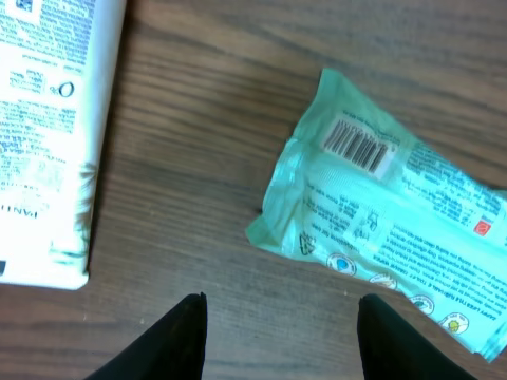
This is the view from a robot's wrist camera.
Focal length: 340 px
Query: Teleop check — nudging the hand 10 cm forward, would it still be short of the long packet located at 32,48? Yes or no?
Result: No
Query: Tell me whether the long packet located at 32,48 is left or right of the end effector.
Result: Left
